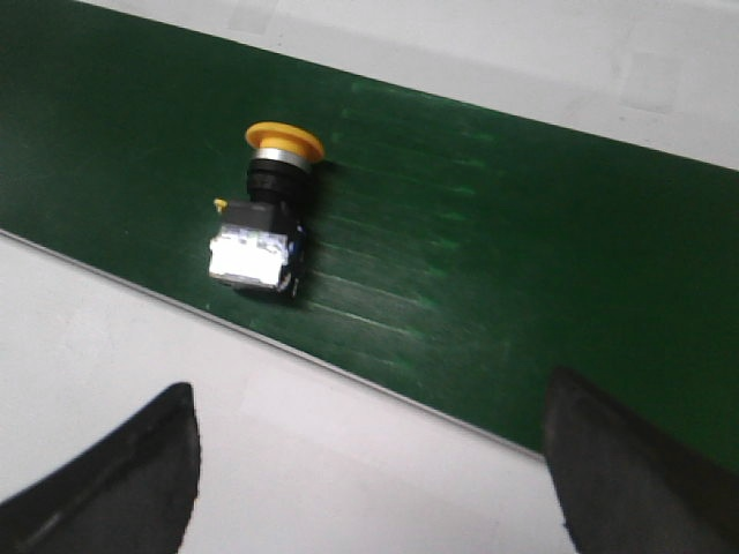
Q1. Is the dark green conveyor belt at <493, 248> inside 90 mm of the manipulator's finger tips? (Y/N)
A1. N

